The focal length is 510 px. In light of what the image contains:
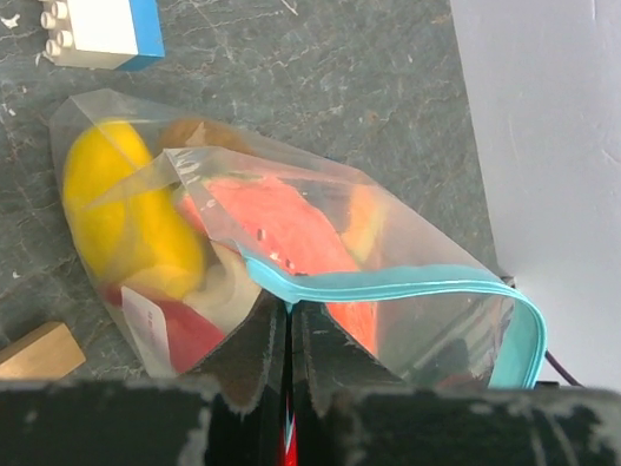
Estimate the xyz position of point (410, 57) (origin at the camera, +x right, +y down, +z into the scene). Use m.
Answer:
(0.121, -0.213, 0.615)

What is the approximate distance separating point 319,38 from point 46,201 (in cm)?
30.5

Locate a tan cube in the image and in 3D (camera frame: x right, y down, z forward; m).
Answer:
(31, 354), at (-0.142, 0.062, 0.254)

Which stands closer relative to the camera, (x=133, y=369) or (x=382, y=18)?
(x=133, y=369)

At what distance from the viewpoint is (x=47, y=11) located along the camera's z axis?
0.944 ft

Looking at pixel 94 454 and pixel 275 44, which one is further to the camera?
pixel 275 44

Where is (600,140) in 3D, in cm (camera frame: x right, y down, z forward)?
(38.0, -12.1, 67.2)

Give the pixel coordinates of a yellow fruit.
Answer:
(126, 210)

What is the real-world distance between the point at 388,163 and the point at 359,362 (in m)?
0.491

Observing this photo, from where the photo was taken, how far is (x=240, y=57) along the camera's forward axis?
1.336 ft

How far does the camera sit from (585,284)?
0.732m

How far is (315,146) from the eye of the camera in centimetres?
46.7

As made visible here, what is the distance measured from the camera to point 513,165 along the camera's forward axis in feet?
2.456

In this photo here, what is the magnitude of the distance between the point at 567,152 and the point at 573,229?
0.108 metres

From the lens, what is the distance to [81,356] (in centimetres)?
27.3

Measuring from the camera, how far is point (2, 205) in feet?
0.886

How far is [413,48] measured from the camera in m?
0.620

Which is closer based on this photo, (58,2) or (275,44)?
(58,2)

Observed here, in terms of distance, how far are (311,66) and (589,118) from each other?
0.418 meters
